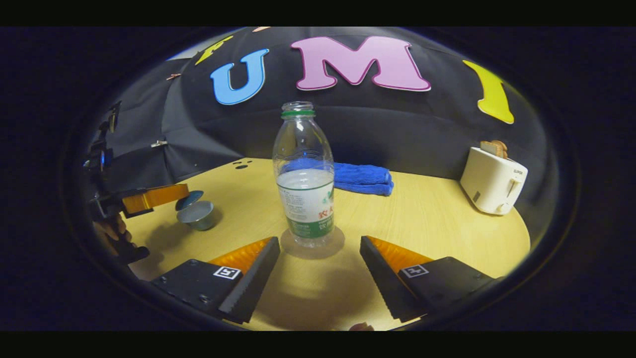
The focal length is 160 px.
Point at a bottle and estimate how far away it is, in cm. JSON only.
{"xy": [301, 157], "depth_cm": 16.5}
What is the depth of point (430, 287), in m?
0.06
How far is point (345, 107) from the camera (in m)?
0.46
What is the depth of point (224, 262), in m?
0.10
